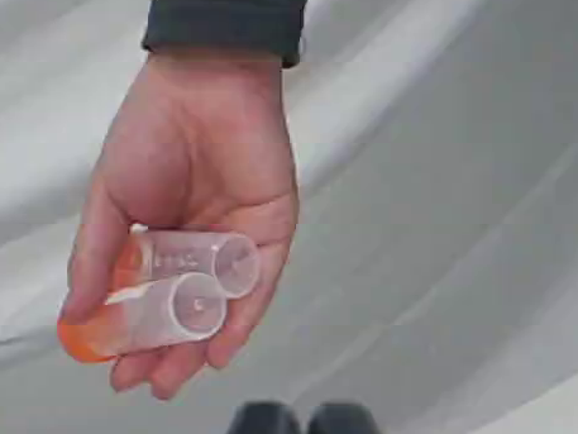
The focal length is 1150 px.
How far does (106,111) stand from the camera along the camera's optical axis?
101.0 centimetres

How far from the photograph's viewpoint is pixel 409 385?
114.6 centimetres

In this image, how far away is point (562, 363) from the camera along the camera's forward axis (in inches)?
45.43

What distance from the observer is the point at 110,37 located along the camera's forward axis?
1.016 m

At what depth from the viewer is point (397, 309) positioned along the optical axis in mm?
1112

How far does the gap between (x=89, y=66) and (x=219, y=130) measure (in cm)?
59.8

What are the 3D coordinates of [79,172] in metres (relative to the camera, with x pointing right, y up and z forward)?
(-0.184, 0.039, 1.014)

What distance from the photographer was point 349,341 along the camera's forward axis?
3.661ft

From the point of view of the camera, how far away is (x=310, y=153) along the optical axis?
1.024m

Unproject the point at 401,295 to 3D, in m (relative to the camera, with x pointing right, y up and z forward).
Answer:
(0.108, -0.075, 1.105)

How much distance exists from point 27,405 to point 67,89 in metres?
0.300

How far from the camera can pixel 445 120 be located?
3.398 feet

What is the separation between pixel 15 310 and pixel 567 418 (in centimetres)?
58.0

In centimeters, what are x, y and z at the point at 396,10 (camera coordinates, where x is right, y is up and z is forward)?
(9.4, 18.0, 100.5)

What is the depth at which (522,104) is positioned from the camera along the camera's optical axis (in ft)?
3.439
